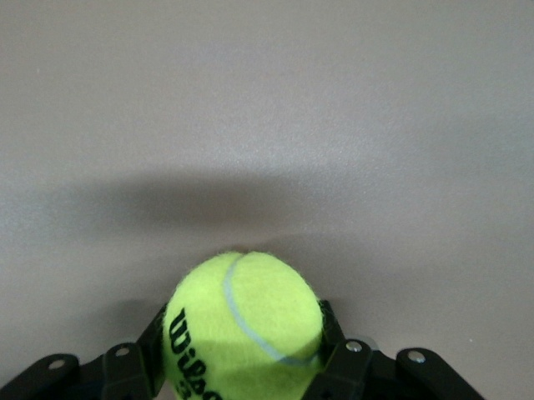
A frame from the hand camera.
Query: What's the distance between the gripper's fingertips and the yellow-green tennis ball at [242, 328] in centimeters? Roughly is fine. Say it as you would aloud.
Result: five centimetres
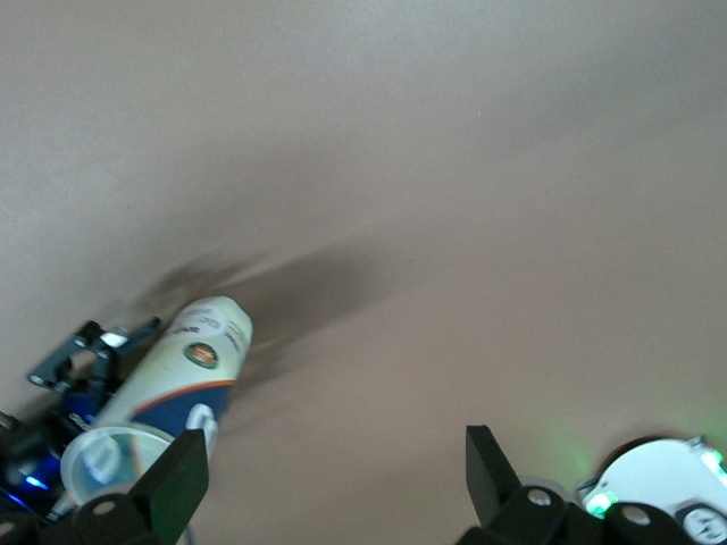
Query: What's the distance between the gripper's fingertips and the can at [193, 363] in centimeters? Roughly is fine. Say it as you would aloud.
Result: twenty-one centimetres
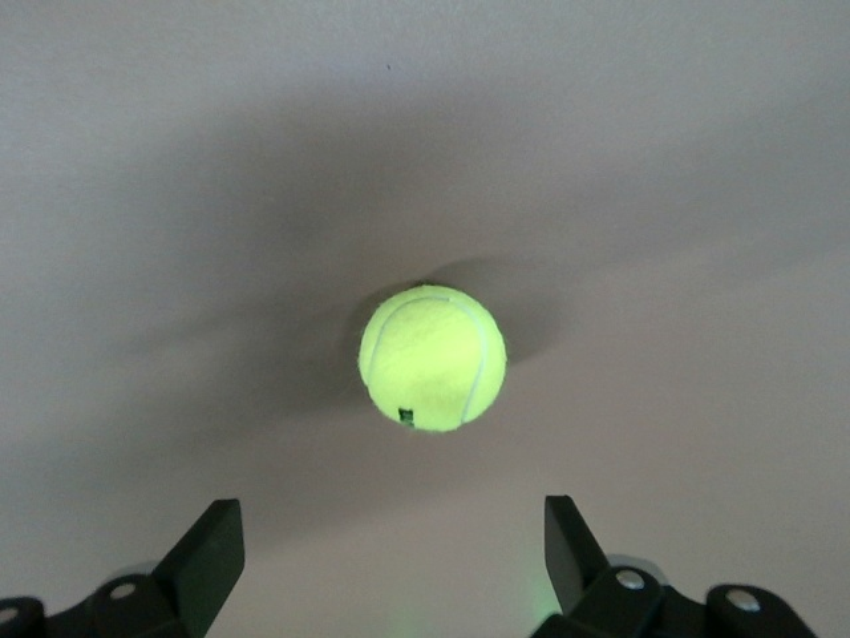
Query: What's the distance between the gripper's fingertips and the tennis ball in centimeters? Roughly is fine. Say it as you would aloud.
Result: seven centimetres
